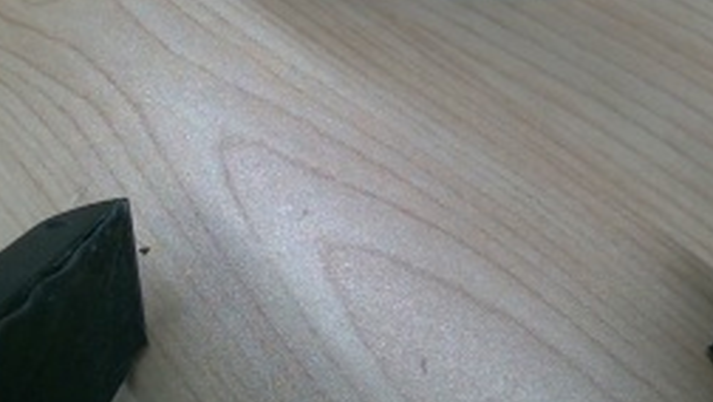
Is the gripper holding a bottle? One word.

No

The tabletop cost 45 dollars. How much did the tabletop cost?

45 dollars

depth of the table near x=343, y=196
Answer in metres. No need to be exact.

0.11

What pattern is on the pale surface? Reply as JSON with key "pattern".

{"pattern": "wood grain"}

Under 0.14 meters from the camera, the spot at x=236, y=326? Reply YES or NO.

YES

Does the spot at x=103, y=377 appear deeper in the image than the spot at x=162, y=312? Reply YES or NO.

NO

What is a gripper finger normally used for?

It is used to grasp and hold objects.

